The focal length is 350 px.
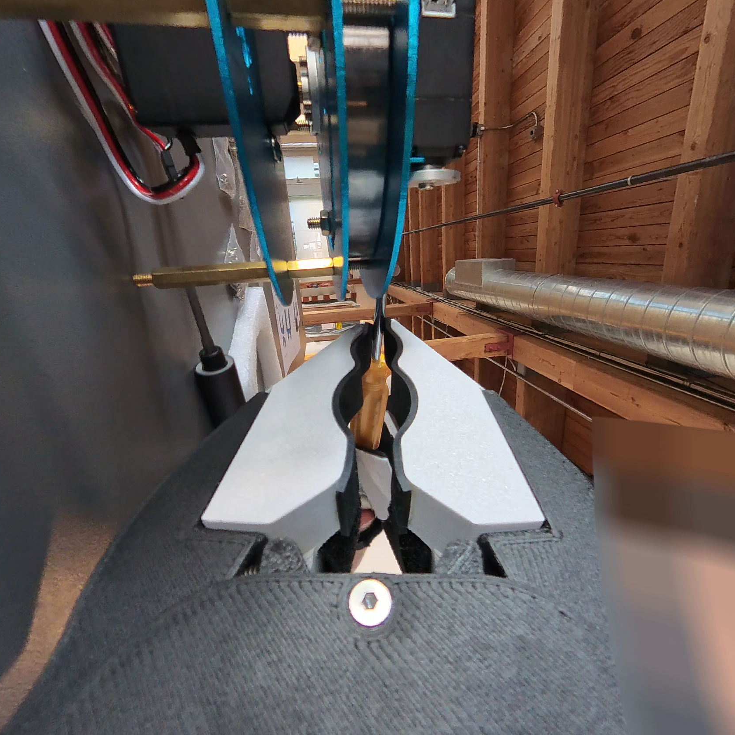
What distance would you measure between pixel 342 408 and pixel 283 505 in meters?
0.03

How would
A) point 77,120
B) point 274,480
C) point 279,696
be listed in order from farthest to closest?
point 77,120, point 274,480, point 279,696

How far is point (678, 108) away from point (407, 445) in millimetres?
3084

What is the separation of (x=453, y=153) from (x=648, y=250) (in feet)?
9.79

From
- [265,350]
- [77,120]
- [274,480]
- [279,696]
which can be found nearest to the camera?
[279,696]

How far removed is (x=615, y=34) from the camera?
7.663 ft

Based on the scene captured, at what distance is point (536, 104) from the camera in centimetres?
323.0

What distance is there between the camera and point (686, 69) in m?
1.92

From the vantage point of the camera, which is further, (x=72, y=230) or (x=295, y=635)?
(x=72, y=230)

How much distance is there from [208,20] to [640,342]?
7.107 ft

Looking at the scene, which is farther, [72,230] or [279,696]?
[72,230]

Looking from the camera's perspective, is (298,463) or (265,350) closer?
(298,463)

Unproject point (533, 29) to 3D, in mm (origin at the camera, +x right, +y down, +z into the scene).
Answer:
(1553, -3150, 3142)

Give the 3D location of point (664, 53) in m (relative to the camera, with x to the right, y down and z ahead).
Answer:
(1.816, -1.916, 2.034)

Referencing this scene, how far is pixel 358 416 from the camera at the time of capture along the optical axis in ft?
0.59

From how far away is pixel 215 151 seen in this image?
225mm

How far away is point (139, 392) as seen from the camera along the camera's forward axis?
11.2 cm

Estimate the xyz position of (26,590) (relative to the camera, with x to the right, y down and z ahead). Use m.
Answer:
(-0.062, 0.040, 0.068)

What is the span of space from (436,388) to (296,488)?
0.04 metres

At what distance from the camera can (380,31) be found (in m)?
0.06

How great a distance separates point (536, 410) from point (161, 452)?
11.978 ft

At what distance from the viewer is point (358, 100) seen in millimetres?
64

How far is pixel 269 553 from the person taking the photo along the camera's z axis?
6.1 cm
